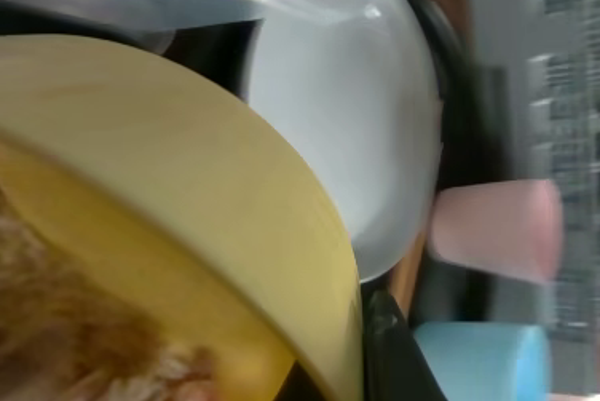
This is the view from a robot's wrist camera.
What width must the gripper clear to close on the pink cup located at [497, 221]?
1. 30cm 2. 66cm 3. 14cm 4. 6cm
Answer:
4
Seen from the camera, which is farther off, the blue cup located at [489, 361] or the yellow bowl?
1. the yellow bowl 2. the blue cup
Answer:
2
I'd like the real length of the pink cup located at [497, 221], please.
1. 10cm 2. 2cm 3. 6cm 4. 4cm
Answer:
1
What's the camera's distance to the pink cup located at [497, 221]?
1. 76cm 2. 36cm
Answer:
2
